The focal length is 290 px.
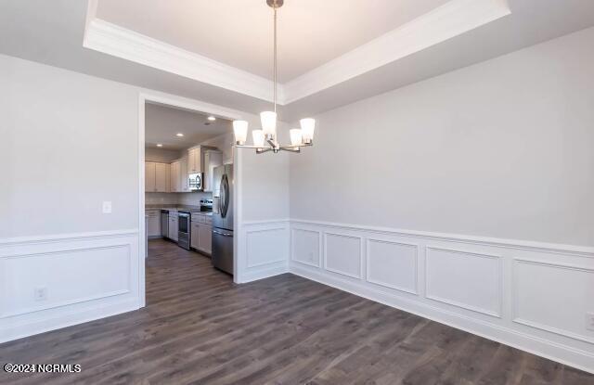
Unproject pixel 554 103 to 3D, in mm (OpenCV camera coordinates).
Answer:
(2112, -731, 2348)

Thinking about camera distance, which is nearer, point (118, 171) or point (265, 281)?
point (118, 171)

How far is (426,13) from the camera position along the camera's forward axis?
240 cm

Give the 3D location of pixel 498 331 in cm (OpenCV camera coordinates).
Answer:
(184, 127, 261)

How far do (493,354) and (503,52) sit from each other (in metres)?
2.62

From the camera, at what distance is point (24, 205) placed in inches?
106

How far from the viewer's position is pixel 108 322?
9.75ft

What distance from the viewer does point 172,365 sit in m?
2.24

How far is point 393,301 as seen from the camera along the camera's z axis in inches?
134

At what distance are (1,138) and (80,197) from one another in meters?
0.78

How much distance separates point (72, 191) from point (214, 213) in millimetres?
2318

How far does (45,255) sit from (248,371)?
2308 millimetres

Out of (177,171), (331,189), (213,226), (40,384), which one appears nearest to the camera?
(40,384)

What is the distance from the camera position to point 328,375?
2.14m

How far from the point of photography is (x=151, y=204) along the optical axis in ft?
28.4

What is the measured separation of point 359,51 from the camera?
2.98 metres

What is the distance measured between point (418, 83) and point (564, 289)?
2336mm

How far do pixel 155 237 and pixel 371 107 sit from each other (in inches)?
288

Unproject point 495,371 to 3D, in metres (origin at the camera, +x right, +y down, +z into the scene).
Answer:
(1.51, 1.36, 2.18)

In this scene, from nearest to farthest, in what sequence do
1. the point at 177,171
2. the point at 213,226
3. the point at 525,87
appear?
1. the point at 525,87
2. the point at 213,226
3. the point at 177,171

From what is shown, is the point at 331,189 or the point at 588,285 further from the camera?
the point at 331,189

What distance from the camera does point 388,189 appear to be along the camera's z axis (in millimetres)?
3486

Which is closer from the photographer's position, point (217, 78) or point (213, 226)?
point (217, 78)
